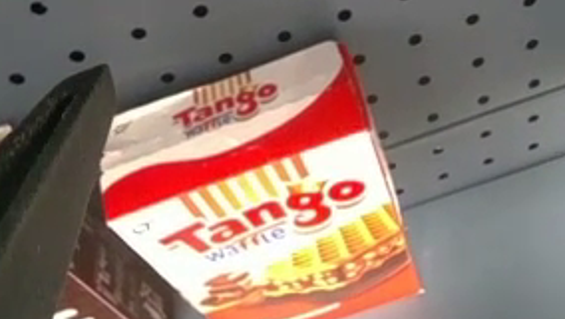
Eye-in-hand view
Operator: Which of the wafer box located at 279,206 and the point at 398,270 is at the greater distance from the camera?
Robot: the point at 398,270
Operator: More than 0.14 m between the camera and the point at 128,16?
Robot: yep
